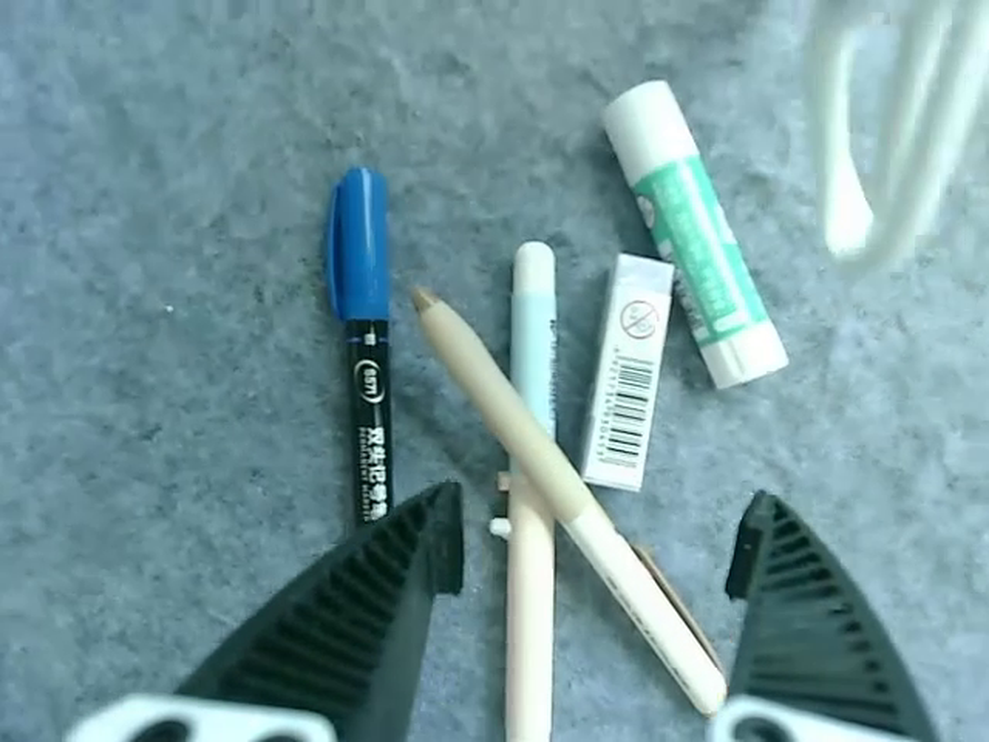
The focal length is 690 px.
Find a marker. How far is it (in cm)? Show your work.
Pixel: (458, 347)
Endpoints: (552, 510), (586, 485)
Size in the image = √((586 − 552)² + (510 − 485)²) = 42 px
True size ≈ 1.1 cm
Distance = focal length × true size / size in the image = 690 × 1.1 / 42 = 18.1 cm
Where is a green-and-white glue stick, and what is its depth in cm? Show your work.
Pixel: (736, 336)
Endpoints: (630, 90), (753, 377)
Size in the image = √((753 − 630)² + (377 − 90)²) = 312 px
True size ≈ 8.1 cm
Distance = focal length × true size / size in the image = 690 × 8.1 / 312 = 17.9 cm
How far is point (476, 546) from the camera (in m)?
0.188
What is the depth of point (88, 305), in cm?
18.3
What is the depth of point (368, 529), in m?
0.110
